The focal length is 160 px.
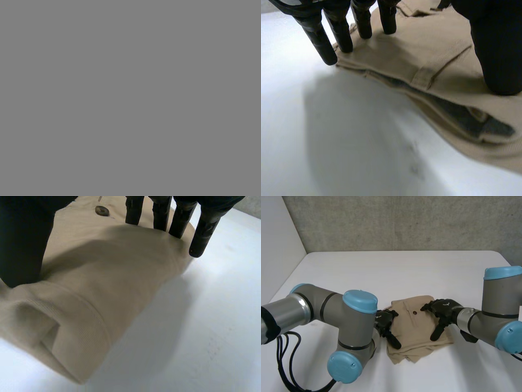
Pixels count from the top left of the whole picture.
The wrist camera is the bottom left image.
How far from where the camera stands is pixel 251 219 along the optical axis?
46.1cm

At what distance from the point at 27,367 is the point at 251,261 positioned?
0.39 m

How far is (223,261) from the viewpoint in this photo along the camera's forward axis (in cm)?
29.1

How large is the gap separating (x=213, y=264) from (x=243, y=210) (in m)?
0.39

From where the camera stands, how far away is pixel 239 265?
290 millimetres

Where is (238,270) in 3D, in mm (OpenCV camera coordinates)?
(192, -38, 280)

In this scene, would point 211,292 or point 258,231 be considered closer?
point 211,292

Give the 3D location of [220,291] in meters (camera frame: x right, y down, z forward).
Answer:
(0.142, -0.001, 0.248)

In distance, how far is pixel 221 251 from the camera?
30.9cm

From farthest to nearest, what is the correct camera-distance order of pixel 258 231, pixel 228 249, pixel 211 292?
1. pixel 258 231
2. pixel 228 249
3. pixel 211 292

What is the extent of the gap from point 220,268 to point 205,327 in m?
0.13

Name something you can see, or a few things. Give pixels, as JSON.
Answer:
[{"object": "button", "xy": [102, 211]}, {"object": "shorts", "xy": [102, 282]}]

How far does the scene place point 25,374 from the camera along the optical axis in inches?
5.87

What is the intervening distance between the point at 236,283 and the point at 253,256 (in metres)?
0.10

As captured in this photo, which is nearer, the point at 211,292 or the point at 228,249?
the point at 211,292

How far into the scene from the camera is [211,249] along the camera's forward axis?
12.24 inches

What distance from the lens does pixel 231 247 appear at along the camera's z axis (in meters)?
0.32

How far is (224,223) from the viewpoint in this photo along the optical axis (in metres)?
0.40
